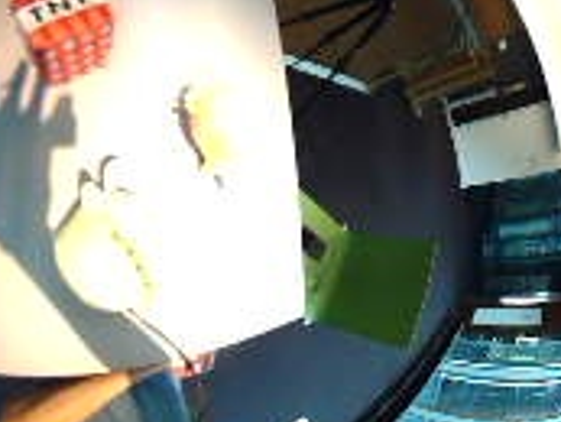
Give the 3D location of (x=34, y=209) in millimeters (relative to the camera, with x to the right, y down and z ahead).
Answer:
(-299, 5, 204)

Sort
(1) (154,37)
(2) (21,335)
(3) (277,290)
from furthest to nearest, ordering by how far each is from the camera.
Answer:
(3) (277,290) > (1) (154,37) > (2) (21,335)

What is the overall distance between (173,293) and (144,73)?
341 mm

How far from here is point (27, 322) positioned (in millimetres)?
191

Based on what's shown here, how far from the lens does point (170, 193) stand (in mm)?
327

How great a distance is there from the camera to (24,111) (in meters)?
0.187

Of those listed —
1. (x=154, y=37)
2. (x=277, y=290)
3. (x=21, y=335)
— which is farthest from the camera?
(x=277, y=290)

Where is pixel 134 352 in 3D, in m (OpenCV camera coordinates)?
(-0.198, 0.212, 0.285)

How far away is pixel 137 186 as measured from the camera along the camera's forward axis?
0.967 ft

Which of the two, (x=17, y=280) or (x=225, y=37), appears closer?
(x=17, y=280)

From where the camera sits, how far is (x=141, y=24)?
0.289 meters

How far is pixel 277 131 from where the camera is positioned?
1.522ft

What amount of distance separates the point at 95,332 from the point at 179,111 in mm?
352

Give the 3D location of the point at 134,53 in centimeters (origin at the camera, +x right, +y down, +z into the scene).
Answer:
(-21.5, -24.6, 28.6)

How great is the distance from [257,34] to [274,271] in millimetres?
489

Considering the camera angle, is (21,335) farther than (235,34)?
No

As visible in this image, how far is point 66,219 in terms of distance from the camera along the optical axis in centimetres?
23.2

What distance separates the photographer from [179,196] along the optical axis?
337mm

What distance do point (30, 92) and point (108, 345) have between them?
14.73 inches

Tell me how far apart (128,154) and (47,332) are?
27.6 centimetres

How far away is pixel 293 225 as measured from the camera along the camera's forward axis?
0.482 m

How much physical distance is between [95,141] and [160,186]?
0.112 metres
